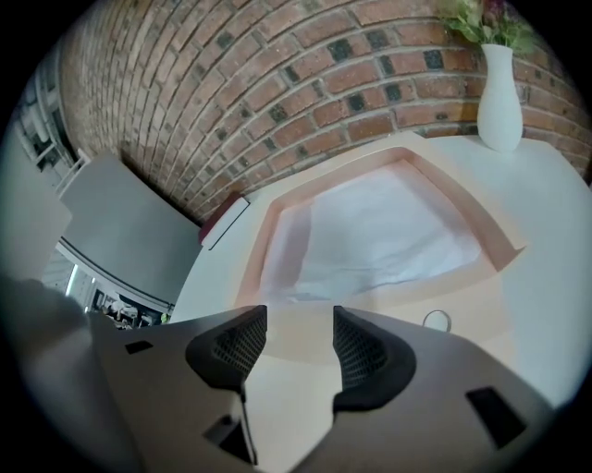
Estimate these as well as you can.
what is distance of the shallow peach tray at <388, 294> to the camera
Measure in cm. Leave out the unit.
13.0
How far does the camera sit from the point at <313, 277>? Measure in cm. Leave out the unit.
18.9
How far does the point at <258, 112> lie from the point of view of this shot? Measure in cm. Leave out the unit.
29.1
